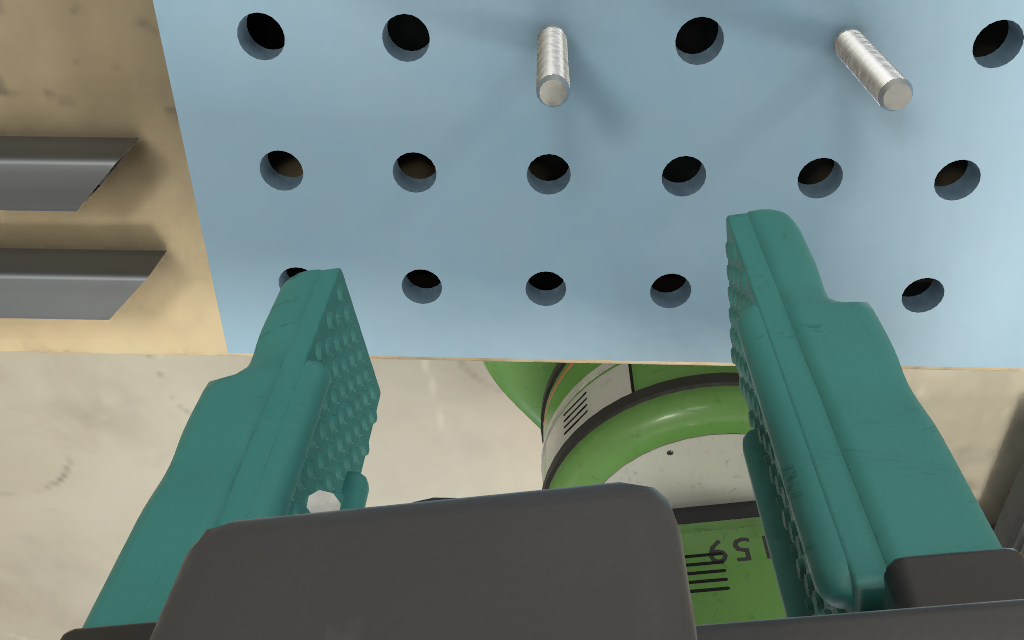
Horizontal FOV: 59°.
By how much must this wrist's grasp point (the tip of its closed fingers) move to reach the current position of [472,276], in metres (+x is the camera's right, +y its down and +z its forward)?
(-0.021, -0.016, 0.205)

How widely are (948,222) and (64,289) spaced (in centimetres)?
36.9

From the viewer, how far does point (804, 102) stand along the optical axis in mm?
319

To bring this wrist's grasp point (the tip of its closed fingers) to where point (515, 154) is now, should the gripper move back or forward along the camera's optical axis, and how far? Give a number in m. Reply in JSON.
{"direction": "forward", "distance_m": 0.175}

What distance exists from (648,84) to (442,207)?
89mm

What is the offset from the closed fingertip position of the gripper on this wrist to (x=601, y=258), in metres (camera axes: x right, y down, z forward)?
(0.030, -0.022, 0.199)

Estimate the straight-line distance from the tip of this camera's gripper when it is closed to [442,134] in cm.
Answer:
18.7

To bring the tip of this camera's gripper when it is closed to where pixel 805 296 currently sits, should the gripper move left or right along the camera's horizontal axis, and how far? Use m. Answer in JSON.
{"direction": "right", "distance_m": 0.035}

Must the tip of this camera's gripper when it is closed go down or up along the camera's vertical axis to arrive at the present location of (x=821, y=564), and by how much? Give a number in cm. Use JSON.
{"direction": "down", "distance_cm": 2.5}

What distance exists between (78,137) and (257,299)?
0.106m

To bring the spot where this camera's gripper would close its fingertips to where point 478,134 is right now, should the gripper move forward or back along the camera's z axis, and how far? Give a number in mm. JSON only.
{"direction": "forward", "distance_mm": 172}

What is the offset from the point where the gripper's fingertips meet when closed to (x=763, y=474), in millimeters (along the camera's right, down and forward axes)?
(31, 24, -30)

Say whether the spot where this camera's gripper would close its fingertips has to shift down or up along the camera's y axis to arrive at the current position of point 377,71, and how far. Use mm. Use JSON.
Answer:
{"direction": "up", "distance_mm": 85}

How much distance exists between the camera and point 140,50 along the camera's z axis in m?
0.367

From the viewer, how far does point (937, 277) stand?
0.357 meters

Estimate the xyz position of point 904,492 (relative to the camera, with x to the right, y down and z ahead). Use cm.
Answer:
(3.9, 1.7, 9.1)

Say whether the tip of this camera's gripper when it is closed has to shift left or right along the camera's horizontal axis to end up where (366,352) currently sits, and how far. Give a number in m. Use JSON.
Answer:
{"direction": "left", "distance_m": 0.031}

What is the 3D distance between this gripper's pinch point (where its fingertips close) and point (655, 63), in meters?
0.183

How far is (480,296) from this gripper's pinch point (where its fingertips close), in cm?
21.1

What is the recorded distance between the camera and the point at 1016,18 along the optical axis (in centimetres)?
30.1
